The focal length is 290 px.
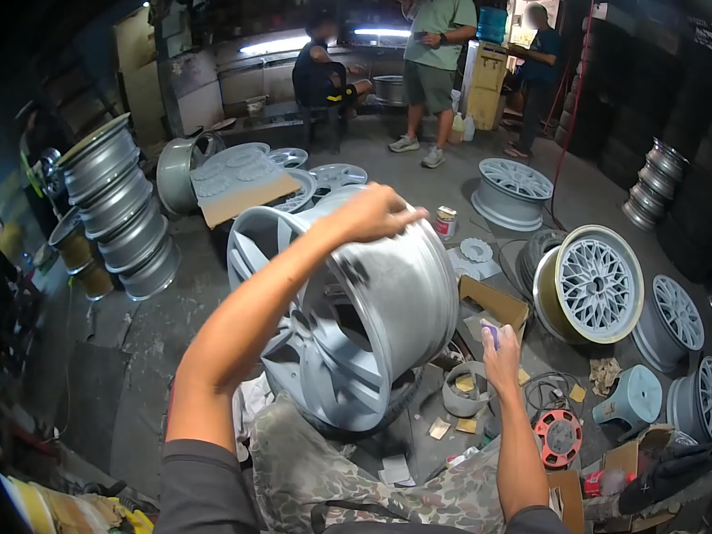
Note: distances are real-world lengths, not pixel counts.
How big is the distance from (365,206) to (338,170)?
4.666ft

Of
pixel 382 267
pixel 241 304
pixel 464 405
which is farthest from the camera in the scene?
pixel 464 405

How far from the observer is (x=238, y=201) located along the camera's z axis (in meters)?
1.03

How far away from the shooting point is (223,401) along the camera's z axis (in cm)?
24.5

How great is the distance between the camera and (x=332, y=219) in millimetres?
336

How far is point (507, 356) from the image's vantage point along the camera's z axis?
44.3 centimetres

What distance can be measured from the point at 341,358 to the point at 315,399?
242mm

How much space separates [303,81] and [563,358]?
7.478ft

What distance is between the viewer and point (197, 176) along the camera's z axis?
1.25 meters

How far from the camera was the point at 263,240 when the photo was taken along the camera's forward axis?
1.842 feet

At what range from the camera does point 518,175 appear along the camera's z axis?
4.951ft

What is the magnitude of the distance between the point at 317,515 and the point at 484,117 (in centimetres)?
312.5

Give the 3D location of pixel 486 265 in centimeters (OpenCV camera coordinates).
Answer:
(62.4, -1.1, 127.3)

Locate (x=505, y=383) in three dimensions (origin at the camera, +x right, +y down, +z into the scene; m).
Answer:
(0.259, 0.204, 0.421)

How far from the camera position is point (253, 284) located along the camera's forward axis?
29.0 cm

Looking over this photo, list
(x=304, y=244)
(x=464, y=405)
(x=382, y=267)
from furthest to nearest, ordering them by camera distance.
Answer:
(x=464, y=405)
(x=382, y=267)
(x=304, y=244)

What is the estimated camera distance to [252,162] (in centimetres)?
129.0

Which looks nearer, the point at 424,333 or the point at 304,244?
the point at 304,244

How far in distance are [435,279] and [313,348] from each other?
31.1cm

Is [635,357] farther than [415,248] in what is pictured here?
Yes

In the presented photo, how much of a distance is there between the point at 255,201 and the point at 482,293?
94.4 cm

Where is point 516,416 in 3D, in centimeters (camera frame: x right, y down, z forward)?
(26.2, 25.1, 37.4)

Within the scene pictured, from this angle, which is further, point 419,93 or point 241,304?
point 419,93
